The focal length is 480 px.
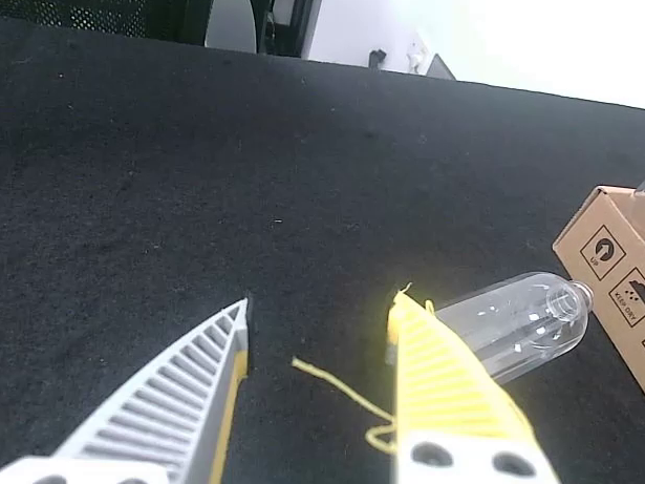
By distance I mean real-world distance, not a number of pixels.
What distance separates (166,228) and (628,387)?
25.1cm

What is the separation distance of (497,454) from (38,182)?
252 millimetres

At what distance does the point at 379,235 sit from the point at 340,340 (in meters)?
0.080

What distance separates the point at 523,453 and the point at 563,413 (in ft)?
0.590

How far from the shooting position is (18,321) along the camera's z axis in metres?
0.192

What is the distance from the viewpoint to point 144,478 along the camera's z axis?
0.220ft

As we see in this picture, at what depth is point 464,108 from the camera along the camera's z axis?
0.421 meters

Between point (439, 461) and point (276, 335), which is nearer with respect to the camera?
point (439, 461)

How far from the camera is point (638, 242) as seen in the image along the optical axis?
0.837 ft

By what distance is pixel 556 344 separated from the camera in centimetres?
24.7

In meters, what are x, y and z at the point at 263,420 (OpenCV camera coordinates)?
(-0.024, 0.072, 0.192)

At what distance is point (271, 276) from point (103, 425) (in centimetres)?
16.1

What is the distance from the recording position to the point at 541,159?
1.292 ft

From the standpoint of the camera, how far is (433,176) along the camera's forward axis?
13.33 inches

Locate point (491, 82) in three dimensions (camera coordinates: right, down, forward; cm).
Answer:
(41.0, -38.7, 117.0)

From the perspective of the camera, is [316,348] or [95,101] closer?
[316,348]

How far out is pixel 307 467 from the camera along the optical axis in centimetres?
18.4

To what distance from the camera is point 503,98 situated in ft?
1.496

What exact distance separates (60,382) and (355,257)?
15.3 cm

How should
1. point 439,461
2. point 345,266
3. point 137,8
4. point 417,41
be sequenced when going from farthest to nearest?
1. point 417,41
2. point 137,8
3. point 345,266
4. point 439,461

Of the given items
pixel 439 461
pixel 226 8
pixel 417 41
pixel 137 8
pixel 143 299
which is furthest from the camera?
pixel 417 41

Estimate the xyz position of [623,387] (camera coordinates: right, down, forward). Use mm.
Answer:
(153, 74, 249)

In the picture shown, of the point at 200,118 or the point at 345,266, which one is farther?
the point at 200,118
